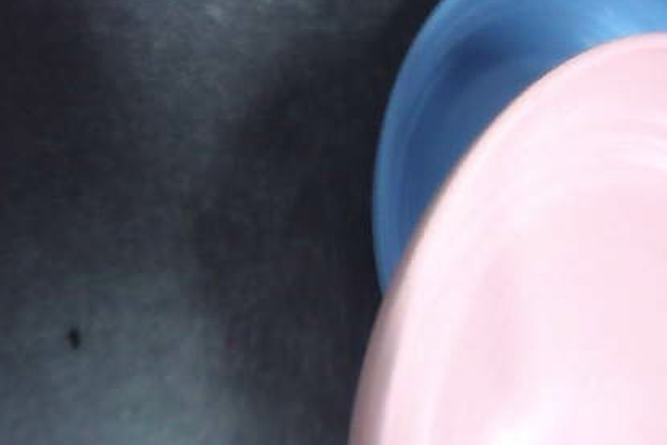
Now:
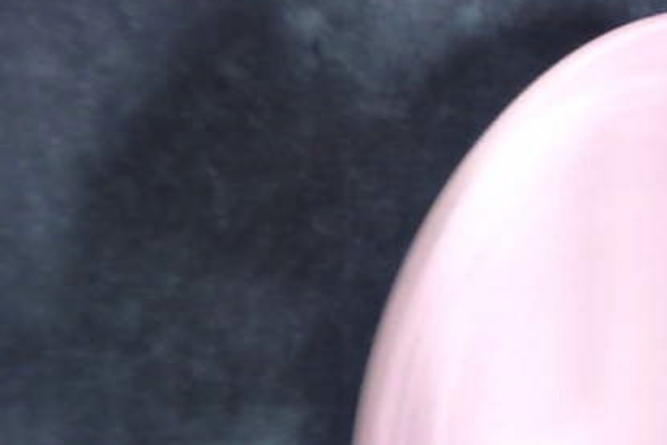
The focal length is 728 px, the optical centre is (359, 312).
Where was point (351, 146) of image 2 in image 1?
[303, 55]
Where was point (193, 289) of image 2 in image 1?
[218, 162]
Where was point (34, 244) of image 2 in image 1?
[117, 141]
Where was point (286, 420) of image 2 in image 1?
[292, 243]
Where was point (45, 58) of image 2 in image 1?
[100, 19]
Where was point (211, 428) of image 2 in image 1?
[245, 251]
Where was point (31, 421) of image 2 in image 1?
[136, 253]
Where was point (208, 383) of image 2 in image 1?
[238, 222]
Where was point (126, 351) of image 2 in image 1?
[184, 205]
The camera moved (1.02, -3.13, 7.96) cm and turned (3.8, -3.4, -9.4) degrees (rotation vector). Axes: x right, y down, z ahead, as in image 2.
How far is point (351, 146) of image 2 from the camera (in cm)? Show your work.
In image 1: (303, 55)
Lens distortion: small
With the camera's turn undone = (303, 55) rotated by (-3.8, 3.4, 9.4) degrees = (385, 106)
Disparity in y = 106 - 146 = -40 px
Pixels from centre = 106 - 312 = -206 px
Depth = (focal length × move down - pixels from centre × move ahead) / disparity = (728 × (-3.13) - (-206) × 7.96) / (-40) = (-2278.64 - (-1639.76)) / (-40) = -638.88 / (-40) = 16.0 cm
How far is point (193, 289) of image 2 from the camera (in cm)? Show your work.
In image 1: (218, 162)
Lens distortion: small
With the camera's turn undone = (218, 162) rotated by (-3.8, 3.4, 9.4) degrees = (285, 196)
Disparity in y = 196 - 289 = -93 px
Pixels from centre = 196 - 312 = -116 px
Depth = (focal length × move down - pixels from centre × move ahead) / disparity = (728 × (-3.13) - (-116) × 7.96) / (-93) = (-2278.64 - (-923.36)) / (-93) = -1355.28 / (-93) = 14.6 cm
